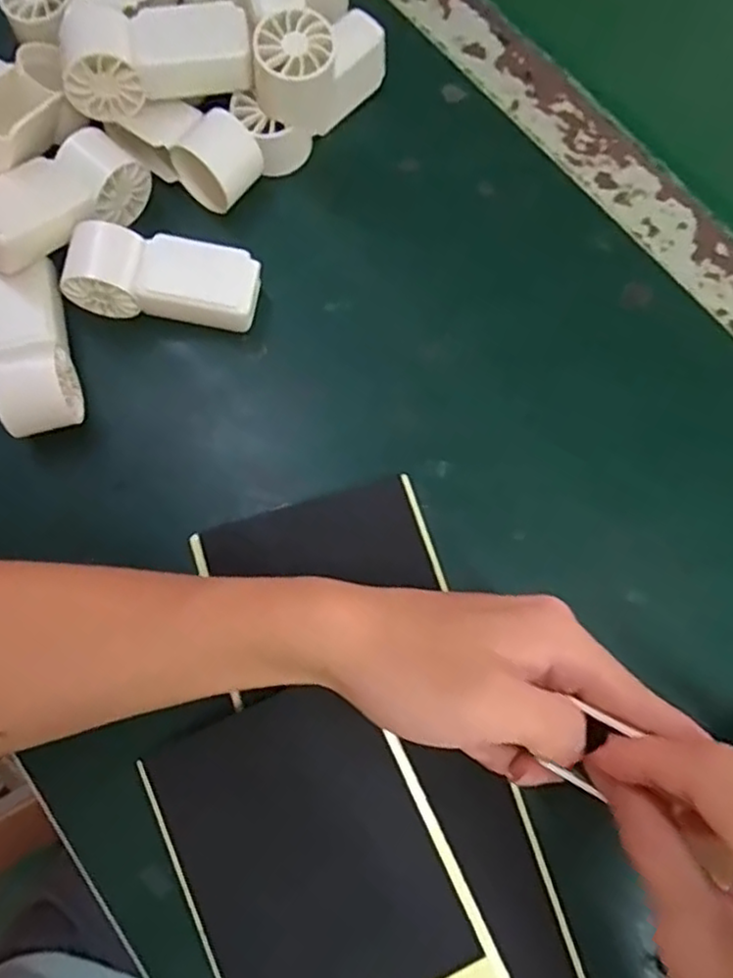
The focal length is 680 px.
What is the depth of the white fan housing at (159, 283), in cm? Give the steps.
Endpoints: (64, 261), (258, 299)
True size ≈ 10.0 cm
Apparent size = √((258 − 64)² + (299 − 261)²) = 198 px
Depth = focal length × true size ÷ apparent size = 680 × 10.0 ÷ 198 = 34.3 cm
